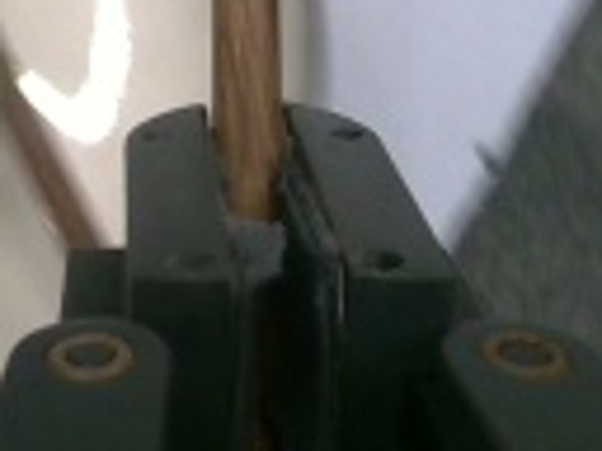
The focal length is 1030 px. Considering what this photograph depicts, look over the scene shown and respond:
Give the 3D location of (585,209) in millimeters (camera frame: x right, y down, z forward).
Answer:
(232, -16, 894)

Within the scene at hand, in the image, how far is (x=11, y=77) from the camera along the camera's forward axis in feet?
0.616

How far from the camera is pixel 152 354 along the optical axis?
7.2 centimetres

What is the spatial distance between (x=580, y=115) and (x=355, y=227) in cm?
85.8

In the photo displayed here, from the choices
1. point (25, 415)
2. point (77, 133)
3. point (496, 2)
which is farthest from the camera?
point (496, 2)

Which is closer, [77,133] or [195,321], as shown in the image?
[195,321]

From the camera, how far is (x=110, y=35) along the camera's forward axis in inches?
7.50

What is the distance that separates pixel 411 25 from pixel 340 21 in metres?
0.014

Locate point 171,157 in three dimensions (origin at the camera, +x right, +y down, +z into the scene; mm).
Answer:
(-13, -7, 101)

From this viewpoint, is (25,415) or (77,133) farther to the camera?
(77,133)

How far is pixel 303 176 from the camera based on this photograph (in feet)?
0.320

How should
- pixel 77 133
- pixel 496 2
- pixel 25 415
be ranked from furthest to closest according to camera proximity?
pixel 496 2 → pixel 77 133 → pixel 25 415

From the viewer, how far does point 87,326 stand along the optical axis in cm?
7.5

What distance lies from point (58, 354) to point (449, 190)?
14.0 centimetres

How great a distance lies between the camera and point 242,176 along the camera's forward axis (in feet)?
0.341

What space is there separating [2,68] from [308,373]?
4.88 inches

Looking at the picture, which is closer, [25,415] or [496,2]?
[25,415]

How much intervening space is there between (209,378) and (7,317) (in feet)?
0.355

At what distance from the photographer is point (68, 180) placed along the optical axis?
0.608 feet

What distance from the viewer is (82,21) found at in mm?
191

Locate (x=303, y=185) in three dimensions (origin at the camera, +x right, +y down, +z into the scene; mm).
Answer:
(0, -4, 95)

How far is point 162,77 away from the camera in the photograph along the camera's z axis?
0.189 meters
